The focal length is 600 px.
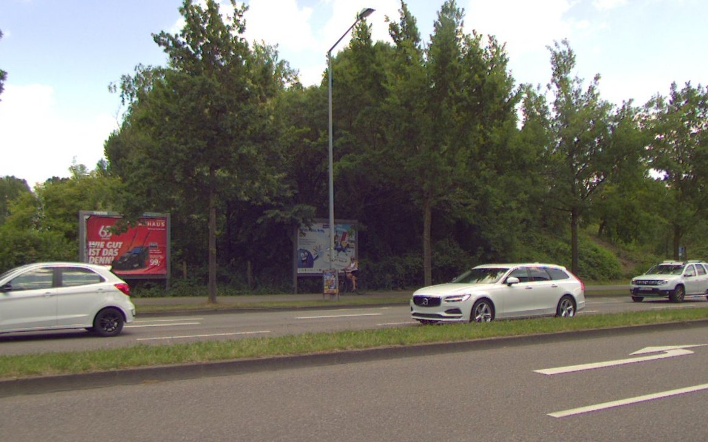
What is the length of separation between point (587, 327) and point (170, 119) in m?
13.5

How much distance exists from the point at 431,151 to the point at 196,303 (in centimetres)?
1077

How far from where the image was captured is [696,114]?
3703 cm

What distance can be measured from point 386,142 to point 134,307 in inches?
700

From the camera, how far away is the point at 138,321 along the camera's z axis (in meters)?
12.2

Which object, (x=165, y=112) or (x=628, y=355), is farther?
(x=165, y=112)

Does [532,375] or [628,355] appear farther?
[628,355]

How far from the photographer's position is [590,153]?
2992cm

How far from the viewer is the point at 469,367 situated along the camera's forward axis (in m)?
7.66

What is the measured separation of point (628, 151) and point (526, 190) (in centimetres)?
477

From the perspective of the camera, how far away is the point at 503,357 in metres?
8.44

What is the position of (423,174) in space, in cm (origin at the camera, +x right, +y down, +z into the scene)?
(293, -190, 2618)

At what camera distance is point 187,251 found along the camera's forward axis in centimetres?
3059

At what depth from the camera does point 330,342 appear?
26.7 ft

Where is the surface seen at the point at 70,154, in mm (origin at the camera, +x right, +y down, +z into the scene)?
(-16027, -3645, 32631)

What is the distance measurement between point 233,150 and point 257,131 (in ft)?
4.27

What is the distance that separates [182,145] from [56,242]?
37.5 ft

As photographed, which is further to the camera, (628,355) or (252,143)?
(252,143)

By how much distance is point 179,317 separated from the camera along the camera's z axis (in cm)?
1482

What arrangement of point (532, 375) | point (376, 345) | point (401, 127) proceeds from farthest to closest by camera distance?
point (401, 127)
point (376, 345)
point (532, 375)

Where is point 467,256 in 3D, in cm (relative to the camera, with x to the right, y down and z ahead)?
(680, 213, 3708)

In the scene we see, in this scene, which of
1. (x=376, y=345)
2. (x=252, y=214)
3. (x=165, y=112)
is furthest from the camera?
(x=252, y=214)

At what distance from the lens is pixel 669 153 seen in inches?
1410
